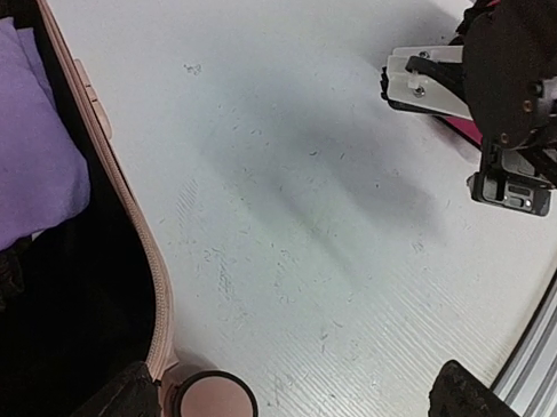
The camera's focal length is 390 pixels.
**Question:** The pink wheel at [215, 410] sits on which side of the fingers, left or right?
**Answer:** Left

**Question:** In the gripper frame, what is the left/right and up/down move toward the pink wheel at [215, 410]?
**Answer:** 5.0 cm left and 12.8 cm down

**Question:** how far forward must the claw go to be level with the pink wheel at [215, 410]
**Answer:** 6.9 cm

